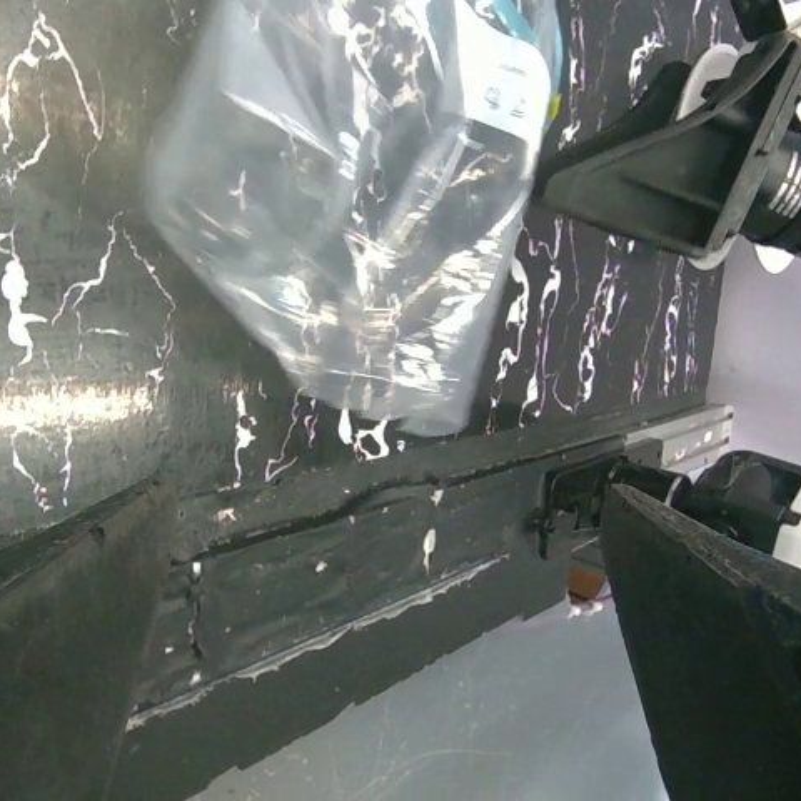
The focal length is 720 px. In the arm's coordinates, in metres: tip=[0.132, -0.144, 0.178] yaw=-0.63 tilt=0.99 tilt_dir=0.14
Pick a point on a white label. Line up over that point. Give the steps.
White label: at (504, 70)
Where the gripper would land: (39, 375)
Offset right in the image ≈ 0.277 m
Offset up in the image ≈ 0.139 m
Image right, in the arm's axes = (cos(yaw), sin(yaw)) = (cos(-0.63), sin(-0.63)) = (0.808, -0.589)
Image up, in the arm's axes = (-sin(yaw), cos(yaw)) = (0.589, 0.808)
Move = offset right × image right + offset up × image up = 0.277 × (0.808, -0.589) + 0.139 × (0.589, 0.808) = (0.306, -0.051) m
Target = tip + move = (0.132, -0.144) + (0.306, -0.051) = (0.438, -0.195) m
Distance to move = √(0.306² + (-0.051)²) = 0.310 m
Lined up before the move (within 0.02 m)? 0.310 ≥ 0.02, so no
